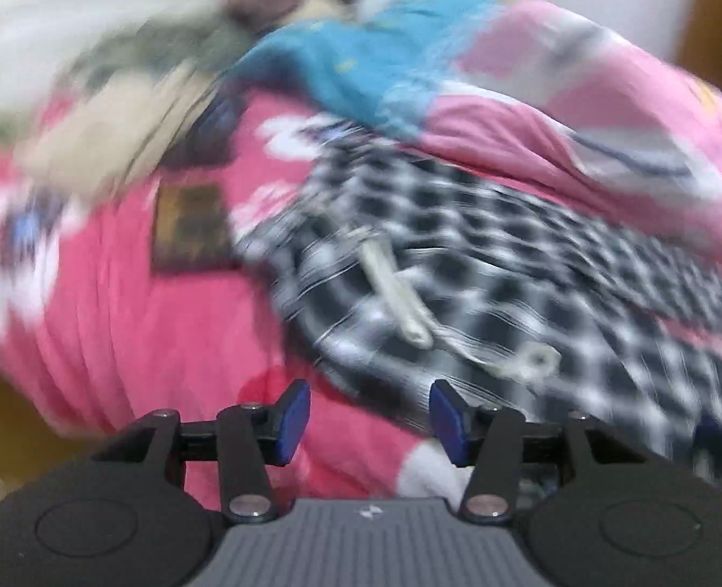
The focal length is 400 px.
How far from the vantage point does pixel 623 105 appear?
500 mm

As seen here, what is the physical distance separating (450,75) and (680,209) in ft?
1.800

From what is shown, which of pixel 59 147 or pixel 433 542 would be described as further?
pixel 59 147

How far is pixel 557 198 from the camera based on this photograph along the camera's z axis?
601 millimetres

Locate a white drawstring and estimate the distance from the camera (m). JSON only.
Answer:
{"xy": [393, 287], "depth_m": 0.316}

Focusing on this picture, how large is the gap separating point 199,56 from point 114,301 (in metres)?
0.680

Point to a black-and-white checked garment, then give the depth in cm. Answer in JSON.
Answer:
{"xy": [473, 259], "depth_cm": 37.8}

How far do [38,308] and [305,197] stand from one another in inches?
11.16

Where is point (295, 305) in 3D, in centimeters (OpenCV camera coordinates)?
(-4.6, 0.9, 28.1)

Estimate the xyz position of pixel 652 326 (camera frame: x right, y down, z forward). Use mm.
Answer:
(331, 37, 367)

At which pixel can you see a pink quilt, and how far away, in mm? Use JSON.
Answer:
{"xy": [608, 103], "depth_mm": 517}

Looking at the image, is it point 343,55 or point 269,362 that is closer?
point 269,362

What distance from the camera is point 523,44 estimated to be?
595mm

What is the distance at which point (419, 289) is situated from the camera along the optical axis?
0.333 m

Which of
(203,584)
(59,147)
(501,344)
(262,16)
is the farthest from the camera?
(262,16)

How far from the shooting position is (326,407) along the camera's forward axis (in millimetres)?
250

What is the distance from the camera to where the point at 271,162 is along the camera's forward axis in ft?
1.650

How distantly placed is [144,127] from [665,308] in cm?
67.5

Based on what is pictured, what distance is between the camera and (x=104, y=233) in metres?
0.312

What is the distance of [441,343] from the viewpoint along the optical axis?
29.3 centimetres
